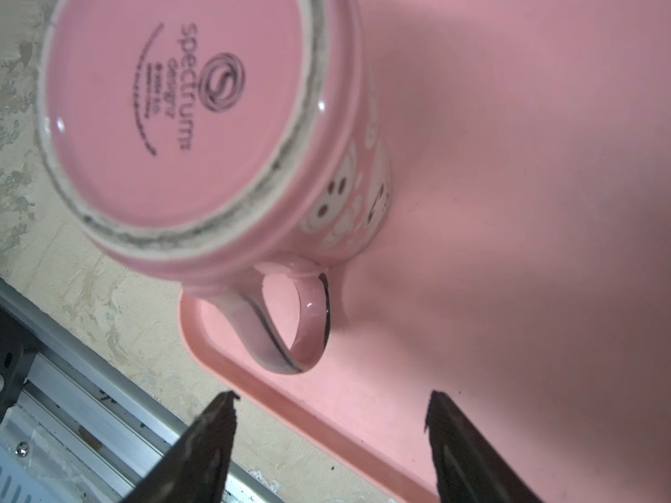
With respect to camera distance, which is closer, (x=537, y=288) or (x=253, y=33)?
(x=253, y=33)

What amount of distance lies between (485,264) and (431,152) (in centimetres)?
6.2

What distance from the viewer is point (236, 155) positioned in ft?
0.202

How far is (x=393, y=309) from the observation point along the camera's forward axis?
0.168m

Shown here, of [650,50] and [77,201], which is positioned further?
[650,50]

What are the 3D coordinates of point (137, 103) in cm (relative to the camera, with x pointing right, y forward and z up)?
(-4.6, 6.9, 3.2)

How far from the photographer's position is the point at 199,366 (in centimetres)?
19.7

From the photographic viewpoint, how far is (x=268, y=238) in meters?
0.063

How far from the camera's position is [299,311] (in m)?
0.179

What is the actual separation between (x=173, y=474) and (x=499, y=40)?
21.2 centimetres

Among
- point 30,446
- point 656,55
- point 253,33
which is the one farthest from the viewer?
point 30,446

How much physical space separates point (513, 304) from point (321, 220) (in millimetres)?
127

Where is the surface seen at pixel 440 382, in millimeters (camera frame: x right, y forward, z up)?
(55, 162, -64)

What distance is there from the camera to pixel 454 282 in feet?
0.529

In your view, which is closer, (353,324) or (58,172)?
(58,172)

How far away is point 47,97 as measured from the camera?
0.232 feet

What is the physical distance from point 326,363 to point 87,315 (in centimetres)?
17.9

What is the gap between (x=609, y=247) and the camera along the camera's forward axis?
146 millimetres

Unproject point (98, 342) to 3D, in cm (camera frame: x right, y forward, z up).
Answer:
(-16.7, 21.4, -6.0)

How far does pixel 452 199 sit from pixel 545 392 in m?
0.100

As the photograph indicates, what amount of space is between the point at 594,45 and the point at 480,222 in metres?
0.097

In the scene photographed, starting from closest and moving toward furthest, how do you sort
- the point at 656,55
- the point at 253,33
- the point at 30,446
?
the point at 253,33, the point at 656,55, the point at 30,446

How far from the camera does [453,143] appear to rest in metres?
0.162
